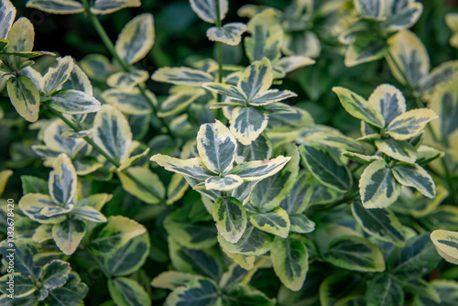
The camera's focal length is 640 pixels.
Question: The plant stem at pixel (105, 155) or the variegated leaf at pixel (183, 166): which one is nearer the camera? Use a full sentence.
Answer: Out of the plant stem at pixel (105, 155) and the variegated leaf at pixel (183, 166), closest to the camera is the variegated leaf.

Question: open gripper how much for the small green leaflet at pixel (289, 262)? Use a full sentence.
Answer: Side to side, the width of the small green leaflet at pixel (289, 262) is about 19 mm.

Question: How big is the green leaf at pixel (277, 181) along its longest side? Use a full sentence.
Answer: The real-world length of the green leaf at pixel (277, 181) comes to approximately 38 mm.

Question: distance from camera to the small green leaflet at pixel (289, 262)? Use a full sentence.
Answer: Measured from the camera, the small green leaflet at pixel (289, 262) is 333 mm away.

